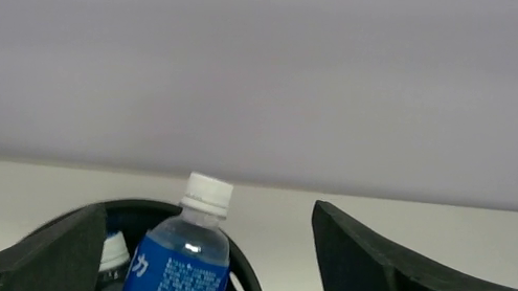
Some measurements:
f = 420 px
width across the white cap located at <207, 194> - 2.9 cm.
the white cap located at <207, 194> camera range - 26.0 cm.
